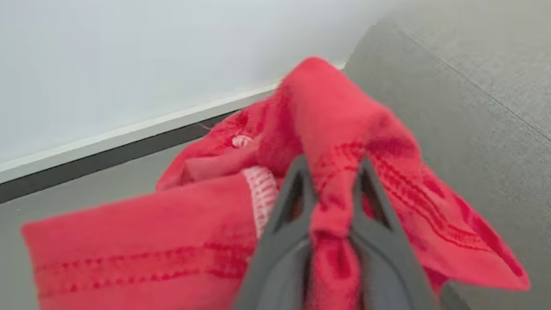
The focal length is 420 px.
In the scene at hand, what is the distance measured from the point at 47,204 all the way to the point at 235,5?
423 mm

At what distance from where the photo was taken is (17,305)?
57.9 centimetres

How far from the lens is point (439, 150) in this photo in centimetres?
45.0

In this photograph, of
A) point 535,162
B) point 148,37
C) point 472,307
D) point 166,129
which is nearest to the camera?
point 535,162

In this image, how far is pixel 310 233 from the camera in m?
0.078

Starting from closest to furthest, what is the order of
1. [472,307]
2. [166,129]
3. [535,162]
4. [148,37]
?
[535,162]
[472,307]
[148,37]
[166,129]

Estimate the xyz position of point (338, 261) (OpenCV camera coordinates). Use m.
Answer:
(0.012, 0.019, 0.077)

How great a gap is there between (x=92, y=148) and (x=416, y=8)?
52.8 centimetres

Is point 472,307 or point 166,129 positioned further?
point 166,129

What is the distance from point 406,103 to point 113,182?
1.638 feet

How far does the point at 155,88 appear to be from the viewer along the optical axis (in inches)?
27.11

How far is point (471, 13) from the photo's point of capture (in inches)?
19.11

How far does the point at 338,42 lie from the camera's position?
0.836 metres

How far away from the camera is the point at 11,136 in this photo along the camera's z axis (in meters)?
0.621

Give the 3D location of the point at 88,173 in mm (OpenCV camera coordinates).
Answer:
(-306, 30, 731)

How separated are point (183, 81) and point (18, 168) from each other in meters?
0.270

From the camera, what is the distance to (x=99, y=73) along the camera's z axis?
0.625 m

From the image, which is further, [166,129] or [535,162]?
[166,129]

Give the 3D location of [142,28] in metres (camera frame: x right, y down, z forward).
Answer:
(-0.186, -0.180, 0.611)

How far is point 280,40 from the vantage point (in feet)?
2.463

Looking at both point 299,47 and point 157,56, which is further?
point 299,47

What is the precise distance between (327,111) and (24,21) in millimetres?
555

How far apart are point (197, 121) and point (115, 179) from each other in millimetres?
165
